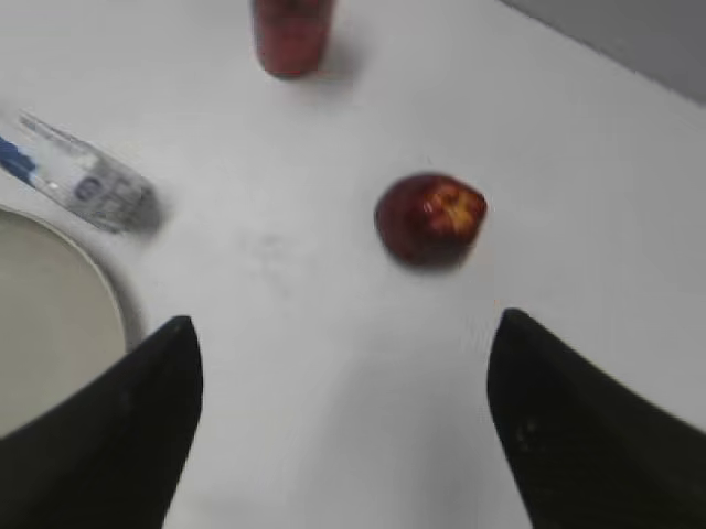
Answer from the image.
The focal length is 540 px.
From the end effector fingertips to the milk at (83, 182) it is 10 inches.
Seen from the wrist camera, the plate at (33, 320) is offset from the fingertips by 8 inches to the left.
